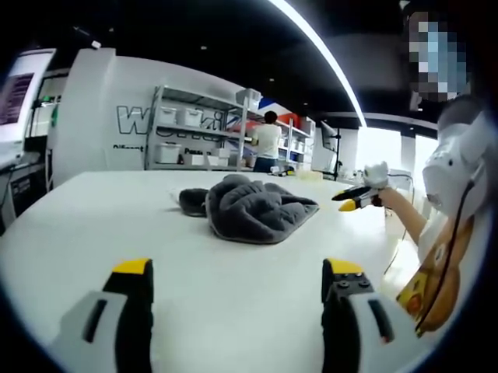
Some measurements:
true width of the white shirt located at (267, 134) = 0.4 metres
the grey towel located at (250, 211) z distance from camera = 0.3 metres
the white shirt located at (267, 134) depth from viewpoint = 2.5 metres
